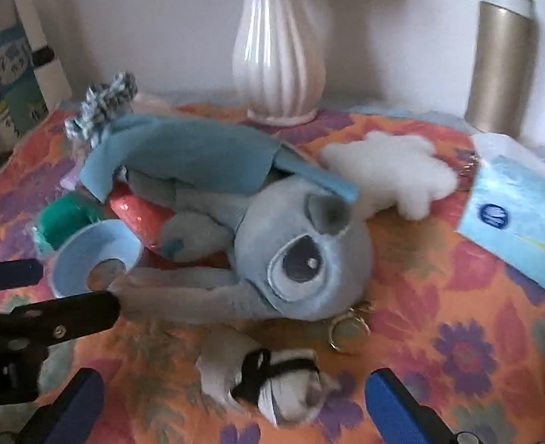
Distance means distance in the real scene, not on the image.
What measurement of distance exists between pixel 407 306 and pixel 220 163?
122 millimetres

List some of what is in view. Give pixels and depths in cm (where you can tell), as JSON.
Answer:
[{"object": "teal cloth", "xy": [186, 159], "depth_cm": 14.4}, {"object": "white vase", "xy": [277, 49], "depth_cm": 26.5}, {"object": "gold flask", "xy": [500, 59]}, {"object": "black strap", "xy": [251, 374], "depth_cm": 11.7}, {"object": "tissue pack", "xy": [542, 228]}, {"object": "white plush", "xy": [390, 170], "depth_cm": 20.6}]

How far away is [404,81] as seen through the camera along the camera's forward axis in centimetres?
36.9

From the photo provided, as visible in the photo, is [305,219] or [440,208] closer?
[305,219]

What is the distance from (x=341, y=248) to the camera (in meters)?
0.13

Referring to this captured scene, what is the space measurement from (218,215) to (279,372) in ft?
0.23

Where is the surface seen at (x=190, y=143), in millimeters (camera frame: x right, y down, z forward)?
(-38, -38, 150)

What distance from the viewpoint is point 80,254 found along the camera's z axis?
0.624ft

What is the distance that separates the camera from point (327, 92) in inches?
15.75

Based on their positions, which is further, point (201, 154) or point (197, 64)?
point (197, 64)

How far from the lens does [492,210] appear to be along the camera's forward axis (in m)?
0.17

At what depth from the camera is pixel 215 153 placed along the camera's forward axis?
0.485 feet

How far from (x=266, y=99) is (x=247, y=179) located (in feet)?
0.60

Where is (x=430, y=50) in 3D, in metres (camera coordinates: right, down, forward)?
(0.200, -0.220, 0.330)

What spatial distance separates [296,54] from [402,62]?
17.2cm

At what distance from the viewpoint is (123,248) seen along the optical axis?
0.649ft

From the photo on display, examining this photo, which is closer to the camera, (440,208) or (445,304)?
(445,304)

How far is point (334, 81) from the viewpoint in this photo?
1.300 feet
